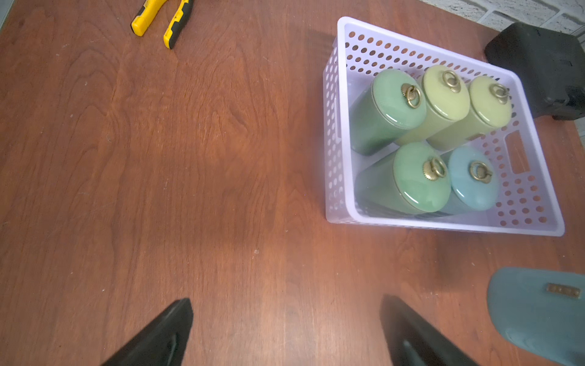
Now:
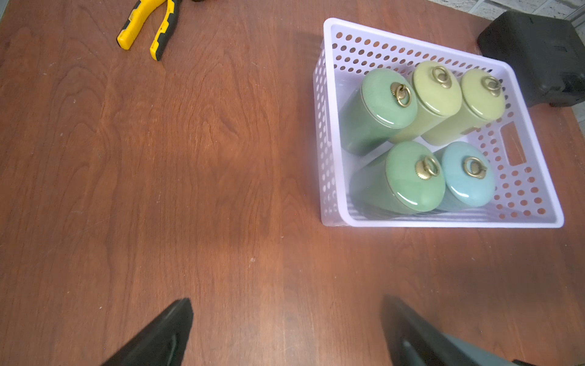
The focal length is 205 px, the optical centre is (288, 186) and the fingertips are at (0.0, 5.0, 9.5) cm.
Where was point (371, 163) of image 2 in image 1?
[377, 163]
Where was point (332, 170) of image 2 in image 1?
[340, 167]
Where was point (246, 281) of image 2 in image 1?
[249, 272]
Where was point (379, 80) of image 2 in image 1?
[390, 81]
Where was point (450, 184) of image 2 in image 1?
[456, 187]
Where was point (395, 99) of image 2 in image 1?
[406, 100]
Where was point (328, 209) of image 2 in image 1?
[333, 206]
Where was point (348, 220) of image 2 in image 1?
[355, 216]
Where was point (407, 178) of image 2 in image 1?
[414, 179]
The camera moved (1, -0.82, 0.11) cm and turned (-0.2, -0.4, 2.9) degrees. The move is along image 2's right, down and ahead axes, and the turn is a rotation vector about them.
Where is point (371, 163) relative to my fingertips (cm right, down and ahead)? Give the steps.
Same point in image 1: (377, 163)
Lens distortion: small
With the camera's turn undone = (377, 163) rotated by (0.2, 0.4, -2.9) degrees = (377, 158)
Disparity in x = 377 - 371 = 6 px, too small to triangulate
Depth: about 26.8 cm
Right of the camera: about 10.8 cm
Down from the camera: about -2.8 cm
From the fingertips = (right, down, depth) - fingertips = (10.8, -2.8, 26.8) - (0.0, 5.0, 9.5) = (10.8, -7.8, 17.3) cm
Between the fingers? no
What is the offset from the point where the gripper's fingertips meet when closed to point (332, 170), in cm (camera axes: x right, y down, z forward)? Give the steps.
Same point in image 1: (340, 167)
Lens distortion: small
With the camera's turn undone = (340, 167) rotated by (0.2, 0.4, -2.9) degrees = (340, 164)
Disparity in x = 340 - 332 = 8 px, too small to triangulate
Depth: about 24.7 cm
Right of the camera = (x - centre x) * depth / focal length = (332 - 288) * 24.7 / 205 = 5.3 cm
Down from the camera = (y - centre y) * depth / focal length = (170 - 186) * 24.7 / 205 = -1.9 cm
From the fingertips = (right, down, depth) - fingertips = (5.3, -1.9, 24.7) - (0.0, 5.0, 9.5) = (5.3, -6.9, 15.2) cm
Between the fingers? no
